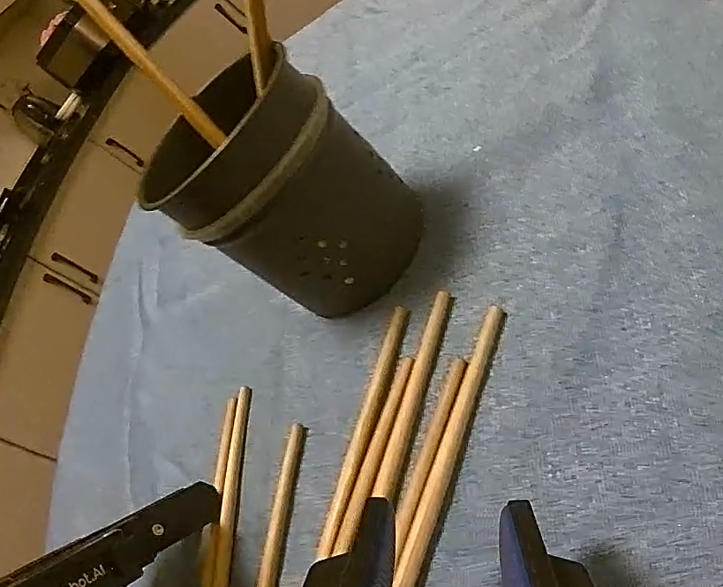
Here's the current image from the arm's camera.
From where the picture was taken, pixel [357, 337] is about 22.9 cm away.
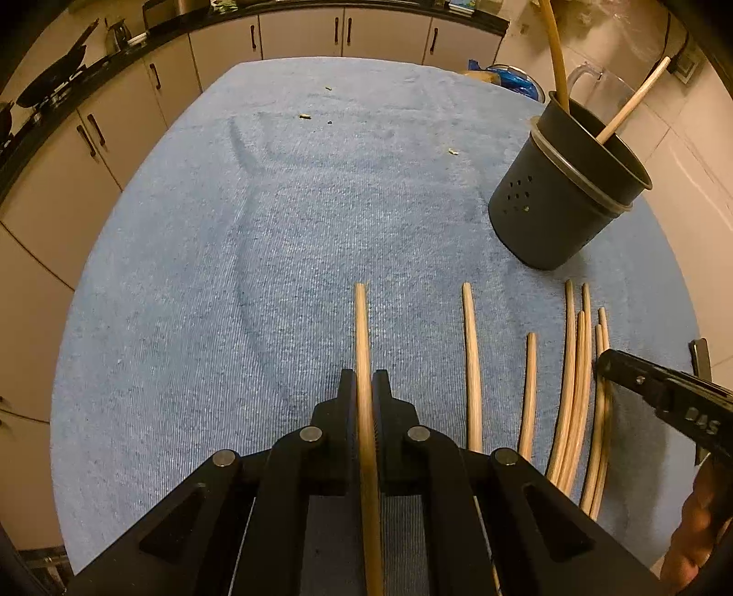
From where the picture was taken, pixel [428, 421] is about 12.7 cm away.
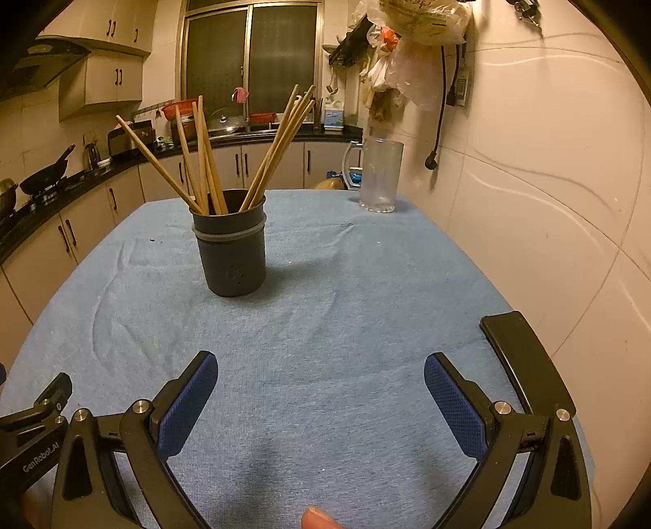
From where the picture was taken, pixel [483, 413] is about 6.0 cm away.
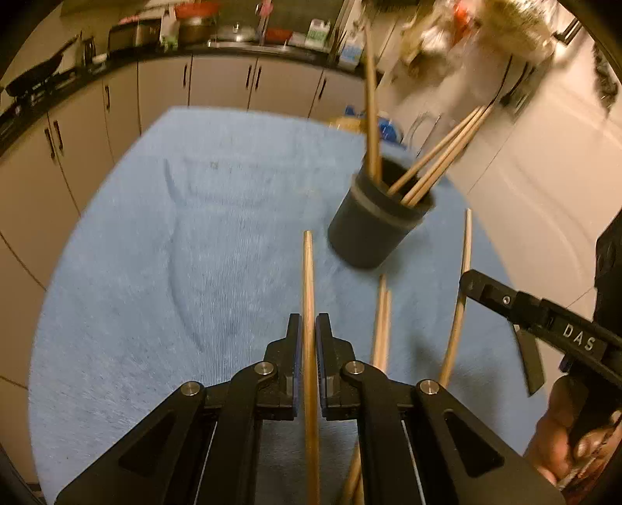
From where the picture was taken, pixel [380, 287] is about 25.0 cm away.
